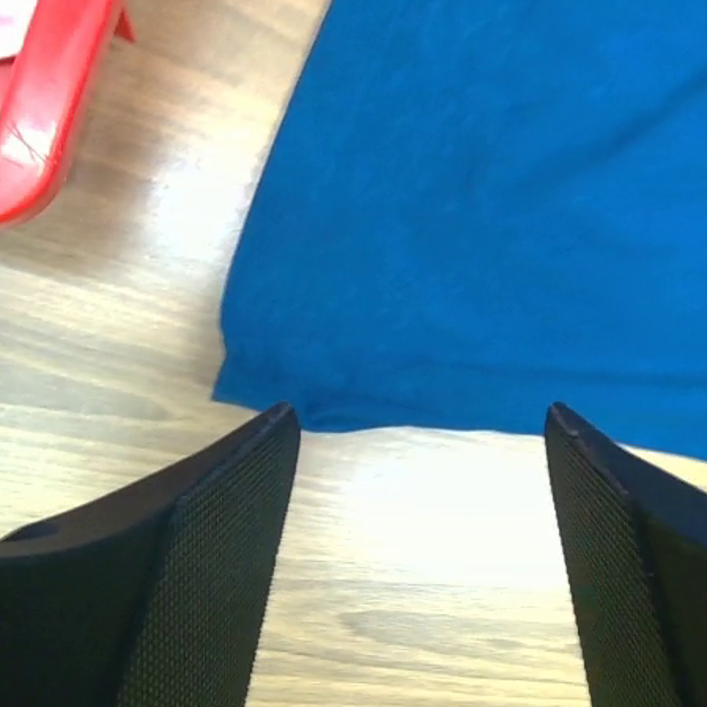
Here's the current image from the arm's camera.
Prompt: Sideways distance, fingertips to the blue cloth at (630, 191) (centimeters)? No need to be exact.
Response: 9 cm to the right

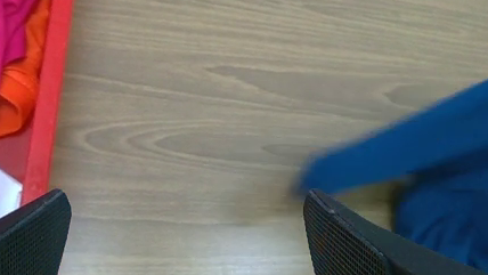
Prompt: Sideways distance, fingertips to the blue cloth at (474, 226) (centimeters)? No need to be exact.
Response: 25 cm to the right

